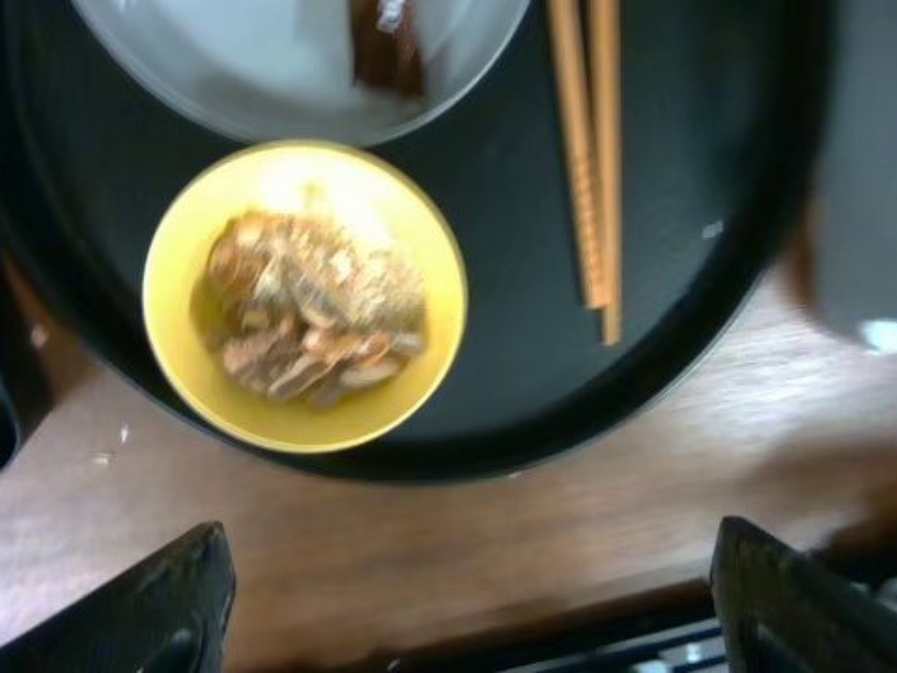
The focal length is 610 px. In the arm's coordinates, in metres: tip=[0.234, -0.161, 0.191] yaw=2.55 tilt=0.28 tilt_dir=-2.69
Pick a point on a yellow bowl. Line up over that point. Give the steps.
Yellow bowl: at (305, 296)
Where the gripper would land: (419, 327)
Gap right in the image ≈ -0.048 m
Gap up in the image ≈ 0.015 m
Image right, in the arm's axes = (cos(yaw), sin(yaw)) = (cos(2.55), sin(2.55)) = (-0.830, 0.558)
Image up, in the arm's axes = (-sin(yaw), cos(yaw)) = (-0.558, -0.830)
Move = gap right · image right + gap up · image up = -0.048 · (-0.830, 0.558) + 0.015 · (-0.558, -0.830) = (0.031, -0.039) m
Goal = tip + move = (0.234, -0.161) + (0.031, -0.039) = (0.265, -0.200) m
Distance to move = √(0.031² + (-0.039)²) = 0.050 m
Already lined up (within 0.02 m)? 0.050 ≥ 0.02, so no
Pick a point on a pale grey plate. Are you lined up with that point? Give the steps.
Pale grey plate: at (255, 58)
Where the gripper would land: (419, 327)
Gap right in the image ≈ -0.066 m
Gap up in the image ≈ 0.113 m
Image right, in the arm's axes = (cos(yaw), sin(yaw)) = (cos(2.55), sin(2.55)) = (-0.830, 0.558)
Image up, in the arm's axes = (-sin(yaw), cos(yaw)) = (-0.558, -0.830)
Move = gap right · image right + gap up · image up = -0.066 · (-0.830, 0.558) + 0.113 · (-0.558, -0.830) = (-0.008, -0.131) m
Goal = tip + move = (0.234, -0.161) + (-0.008, -0.131) = (0.226, -0.292) m
Distance to move = √((-0.008)² + (-0.131)²) = 0.131 m
Lined up (within 0.02 m)? 0.131 ≥ 0.02, so no
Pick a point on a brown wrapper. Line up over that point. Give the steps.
Brown wrapper: at (385, 40)
Where the gripper would land: (419, 327)
Gap right in the image ≈ -0.012 m
Gap up in the image ≈ 0.117 m
Image right, in the arm's axes = (cos(yaw), sin(yaw)) = (cos(2.55), sin(2.55)) = (-0.830, 0.558)
Image up, in the arm's axes = (-sin(yaw), cos(yaw)) = (-0.558, -0.830)
Move = gap right · image right + gap up · image up = -0.012 · (-0.830, 0.558) + 0.117 · (-0.558, -0.830) = (-0.055, -0.104) m
Goal = tip + move = (0.234, -0.161) + (-0.055, -0.104) = (0.179, -0.265) m
Distance to move = √((-0.055)² + (-0.104)²) = 0.118 m
Already lined up (within 0.02 m)? 0.118 ≥ 0.02, so no
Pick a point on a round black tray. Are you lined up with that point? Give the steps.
Round black tray: at (701, 318)
Where the gripper would land: (419, 327)
Gap right in the image ≈ 0.142 m
Gap up in the image ≈ -0.001 m
Image right, in the arm's axes = (cos(yaw), sin(yaw)) = (cos(2.55), sin(2.55)) = (-0.830, 0.558)
Image up, in the arm's axes = (-sin(yaw), cos(yaw)) = (-0.558, -0.830)
Move = gap right · image right + gap up · image up = 0.142 · (-0.830, 0.558) + (-0.001) · (-0.558, -0.830) = (-0.117, 0.080) m
Goal = tip + move = (0.234, -0.161) + (-0.117, 0.080) = (0.117, -0.081) m
Distance to move = √((-0.117)² + 0.080²) = 0.142 m
Lined up (within 0.02 m)? 0.142 ≥ 0.02, so no
